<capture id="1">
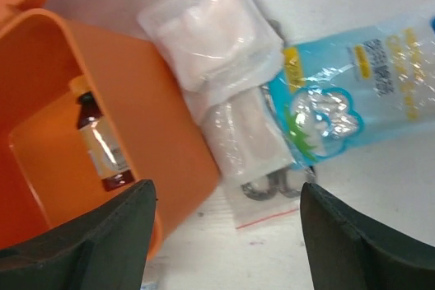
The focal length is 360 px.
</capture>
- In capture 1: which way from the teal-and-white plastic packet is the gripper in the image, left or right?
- Left
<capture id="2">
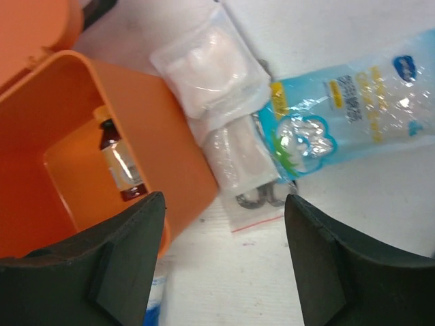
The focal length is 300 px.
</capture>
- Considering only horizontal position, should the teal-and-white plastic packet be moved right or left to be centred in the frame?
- Left
